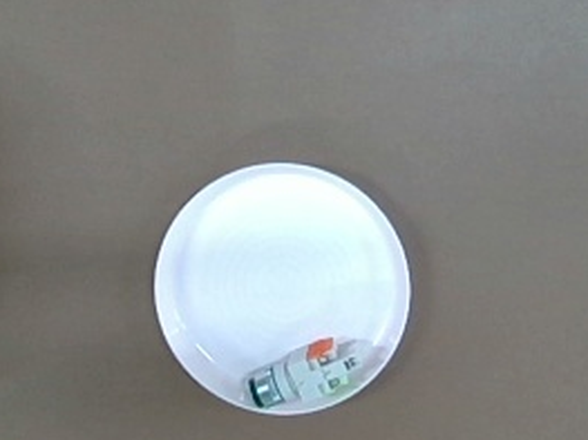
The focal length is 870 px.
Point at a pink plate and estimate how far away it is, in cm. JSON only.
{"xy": [278, 257], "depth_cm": 63.2}
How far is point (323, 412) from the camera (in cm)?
65.0
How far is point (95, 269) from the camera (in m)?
0.647
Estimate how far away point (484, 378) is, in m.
0.643
